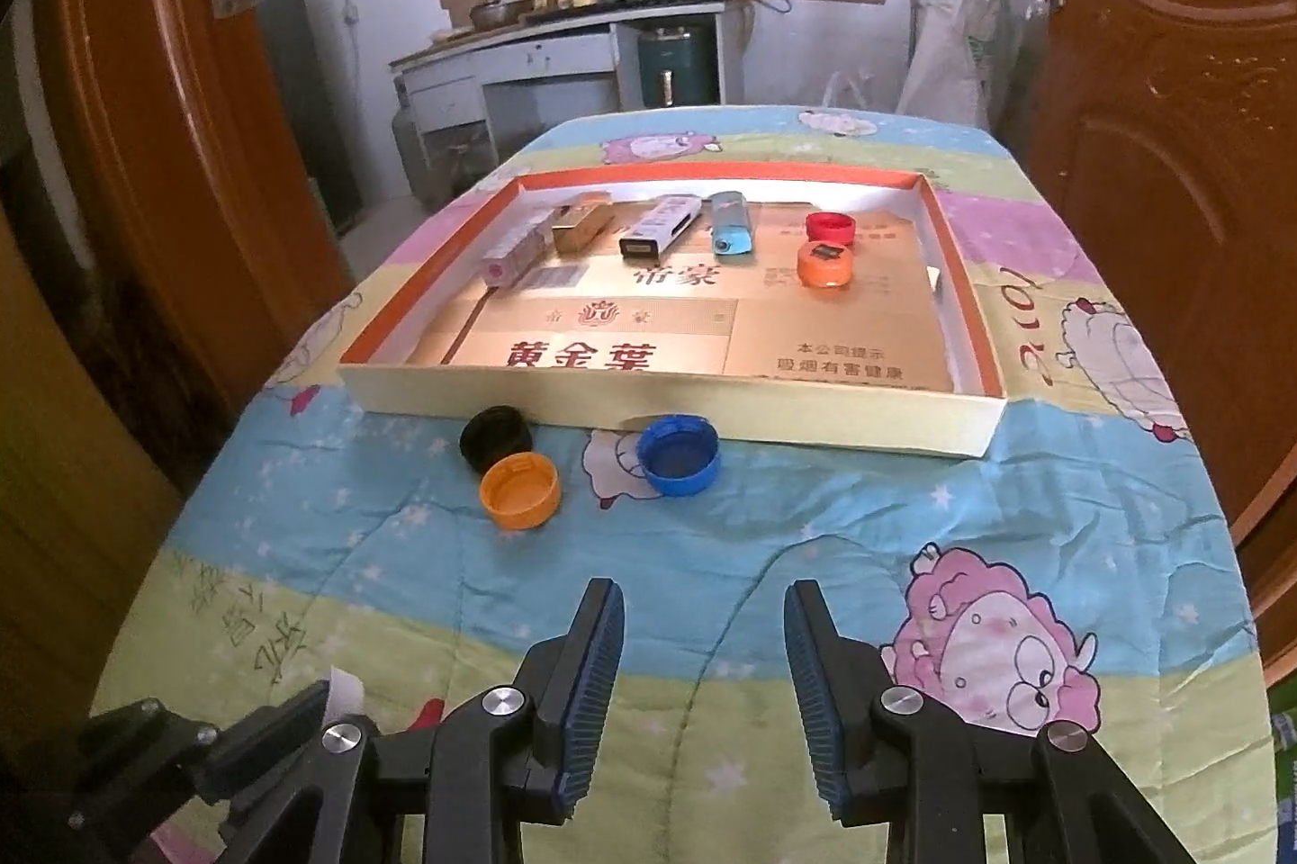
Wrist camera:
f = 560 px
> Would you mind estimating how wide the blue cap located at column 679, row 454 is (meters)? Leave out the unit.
0.031
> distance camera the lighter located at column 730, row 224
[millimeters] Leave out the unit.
313
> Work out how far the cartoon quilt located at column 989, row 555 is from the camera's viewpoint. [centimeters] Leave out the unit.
17.7
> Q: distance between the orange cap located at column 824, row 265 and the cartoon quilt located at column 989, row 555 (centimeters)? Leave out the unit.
16.8
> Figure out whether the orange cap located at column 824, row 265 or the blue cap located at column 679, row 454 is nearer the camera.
blue cap
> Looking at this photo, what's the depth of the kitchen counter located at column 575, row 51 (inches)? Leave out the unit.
53.7
